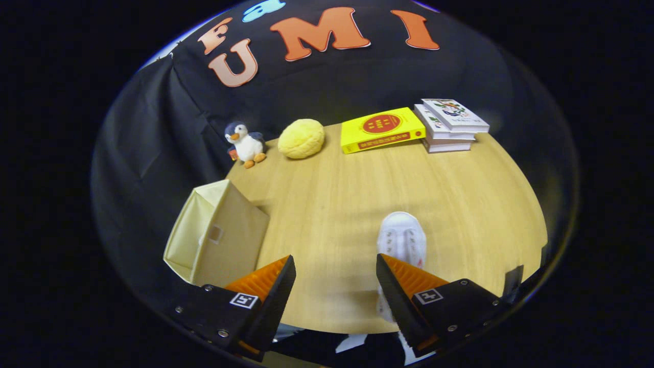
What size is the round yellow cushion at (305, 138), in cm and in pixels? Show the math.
Physical size ≈ 15.7 cm
Edge pixels: (278, 140), (325, 137)
Size in the image = √((325 - 278)² + (140 - 137)²) = 47 px
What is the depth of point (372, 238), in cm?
32.8
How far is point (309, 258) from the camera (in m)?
0.33
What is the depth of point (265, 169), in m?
0.61
